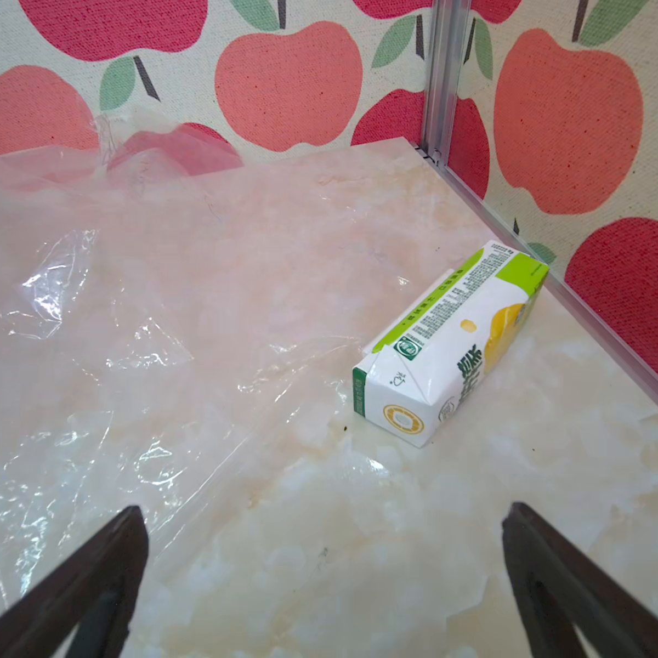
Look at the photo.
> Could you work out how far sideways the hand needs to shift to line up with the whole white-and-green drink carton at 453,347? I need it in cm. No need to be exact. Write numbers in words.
right by seven centimetres
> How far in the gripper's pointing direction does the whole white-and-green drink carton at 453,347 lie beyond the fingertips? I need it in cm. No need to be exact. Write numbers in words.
eleven centimetres
